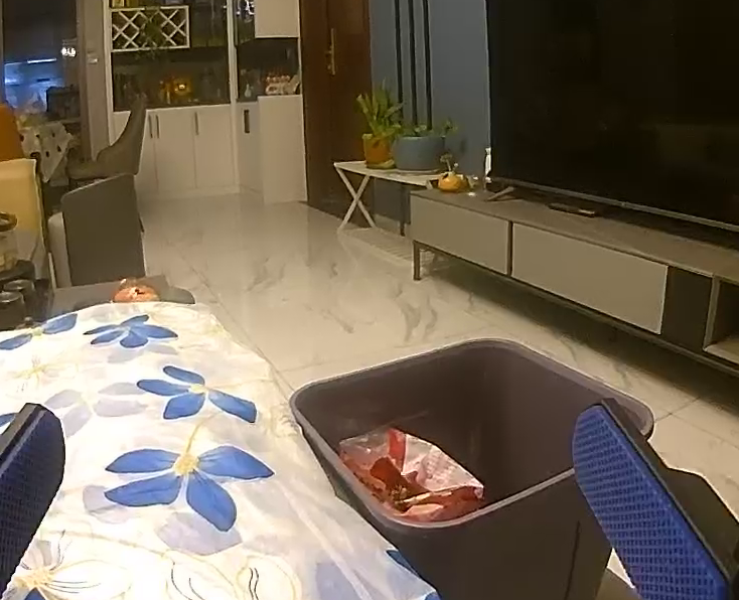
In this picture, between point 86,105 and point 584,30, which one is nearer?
point 584,30

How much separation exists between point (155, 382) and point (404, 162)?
244.2 cm

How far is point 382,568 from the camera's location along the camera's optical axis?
0.321 m

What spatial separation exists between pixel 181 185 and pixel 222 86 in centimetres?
90.2

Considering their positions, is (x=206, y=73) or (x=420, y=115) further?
(x=206, y=73)

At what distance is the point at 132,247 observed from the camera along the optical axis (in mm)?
2252

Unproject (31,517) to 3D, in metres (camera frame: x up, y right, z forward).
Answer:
(-0.039, -0.056, 0.090)

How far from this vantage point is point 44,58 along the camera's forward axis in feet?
13.974

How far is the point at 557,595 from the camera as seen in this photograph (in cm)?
40.8

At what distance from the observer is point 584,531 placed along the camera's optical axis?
40.7cm

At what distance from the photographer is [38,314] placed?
100.6cm

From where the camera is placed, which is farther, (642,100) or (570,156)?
(570,156)

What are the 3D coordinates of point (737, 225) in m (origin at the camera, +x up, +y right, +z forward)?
(0.180, 1.009, 1.479)

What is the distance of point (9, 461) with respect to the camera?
0.086 metres

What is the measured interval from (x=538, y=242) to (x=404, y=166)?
1073 mm

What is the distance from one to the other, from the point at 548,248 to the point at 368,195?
1.865 meters

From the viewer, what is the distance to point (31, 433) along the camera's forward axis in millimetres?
93

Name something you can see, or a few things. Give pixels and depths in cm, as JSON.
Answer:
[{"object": "table", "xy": [159, 549], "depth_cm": 30.8}, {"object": "grey bin", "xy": [522, 549], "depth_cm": 37.4}]
